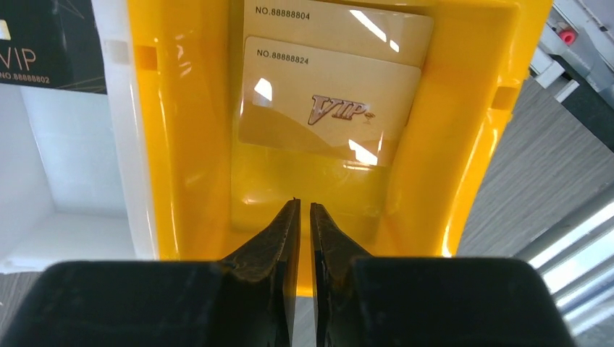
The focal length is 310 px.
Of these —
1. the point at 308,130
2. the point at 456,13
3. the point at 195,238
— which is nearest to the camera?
the point at 456,13

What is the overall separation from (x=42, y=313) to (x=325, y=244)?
2.73 inches

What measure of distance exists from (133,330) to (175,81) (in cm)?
9.5

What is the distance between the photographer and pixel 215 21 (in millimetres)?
135

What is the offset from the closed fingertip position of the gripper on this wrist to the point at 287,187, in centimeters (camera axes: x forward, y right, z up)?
(5.0, -1.0, 0.9)

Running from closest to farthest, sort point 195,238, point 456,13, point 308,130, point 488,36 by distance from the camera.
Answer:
point 488,36, point 456,13, point 195,238, point 308,130

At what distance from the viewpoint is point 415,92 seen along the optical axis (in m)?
0.157

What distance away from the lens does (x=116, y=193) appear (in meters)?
0.206

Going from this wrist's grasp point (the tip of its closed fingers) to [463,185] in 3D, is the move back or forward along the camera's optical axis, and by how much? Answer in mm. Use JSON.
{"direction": "back", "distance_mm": 38}

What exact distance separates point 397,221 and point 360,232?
4.2 cm

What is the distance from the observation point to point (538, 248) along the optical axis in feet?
0.717

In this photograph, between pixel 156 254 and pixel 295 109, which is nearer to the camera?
pixel 156 254

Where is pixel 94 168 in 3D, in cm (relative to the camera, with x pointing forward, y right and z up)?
(19.9, -13.7, 0.4)

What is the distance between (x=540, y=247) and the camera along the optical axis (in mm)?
218

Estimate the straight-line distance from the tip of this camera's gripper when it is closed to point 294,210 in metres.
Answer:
0.021

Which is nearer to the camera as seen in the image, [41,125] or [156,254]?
[156,254]

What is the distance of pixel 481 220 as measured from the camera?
211 millimetres

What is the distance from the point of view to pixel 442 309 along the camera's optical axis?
31mm

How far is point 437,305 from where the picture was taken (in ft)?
0.101

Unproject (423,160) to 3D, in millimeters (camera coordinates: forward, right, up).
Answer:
(142, 52, 7)

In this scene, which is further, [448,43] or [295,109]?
[295,109]

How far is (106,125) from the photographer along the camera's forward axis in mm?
186

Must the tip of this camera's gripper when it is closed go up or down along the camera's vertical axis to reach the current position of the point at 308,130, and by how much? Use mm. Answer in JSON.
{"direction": "up", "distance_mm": 40}

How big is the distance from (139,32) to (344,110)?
98mm

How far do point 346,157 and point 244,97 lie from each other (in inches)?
2.48

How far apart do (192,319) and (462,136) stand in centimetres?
10.7

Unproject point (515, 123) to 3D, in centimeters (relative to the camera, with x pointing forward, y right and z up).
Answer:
(18.2, 12.1, 3.0)
